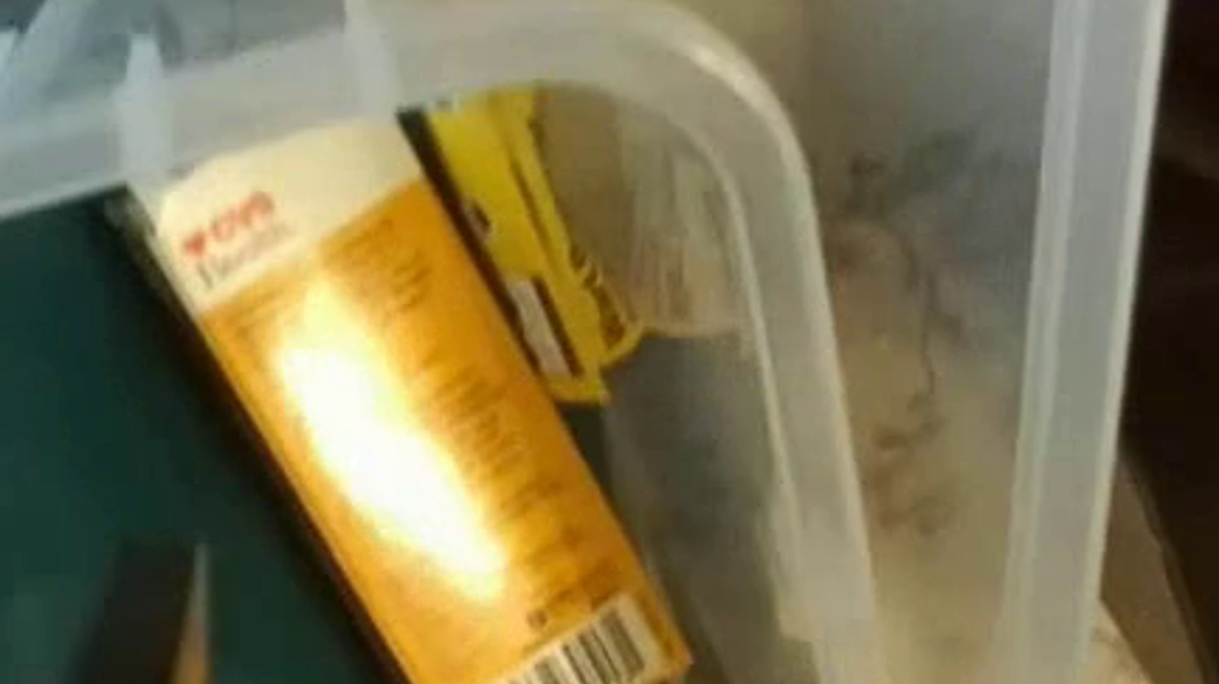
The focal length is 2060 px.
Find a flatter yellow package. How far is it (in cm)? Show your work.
Location: (330, 288)
Opposite edges: (304, 510), (535, 375)
Span in the image = sqrt((535 - 304)^2 + (510 - 375)^2) = 268 px
Actual span: about 4.9 cm
Depth = focal length * actual span / span in the image = 2060 * 4.9 / 268 = 37.7 cm
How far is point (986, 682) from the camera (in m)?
0.307
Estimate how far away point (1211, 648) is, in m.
0.364
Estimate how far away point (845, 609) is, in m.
0.308
